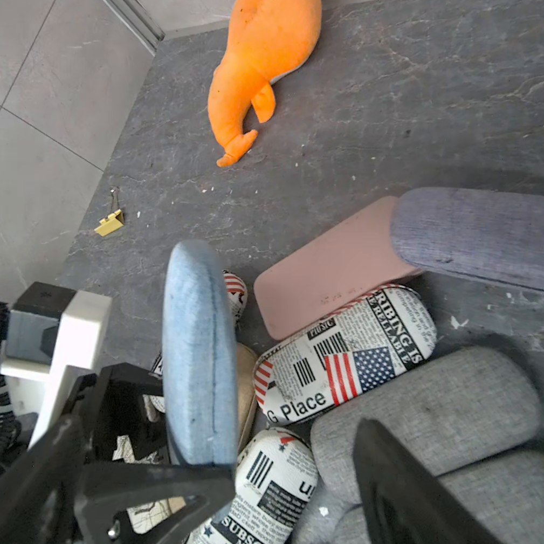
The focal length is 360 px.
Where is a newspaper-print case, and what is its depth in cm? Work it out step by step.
Pixel: (372, 340)
Opposite edges: (257, 402), (426, 310)
Size in pixels = sqrt((426 - 257)^2 + (402 - 310)^2) = 192 px
Physical size ≈ 16.1 cm
Depth = focal length * physical size / size in pixels = 360 * 16.1 / 192 = 30.2 cm
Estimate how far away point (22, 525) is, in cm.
6.7
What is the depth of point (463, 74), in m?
0.355
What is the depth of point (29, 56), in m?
0.616
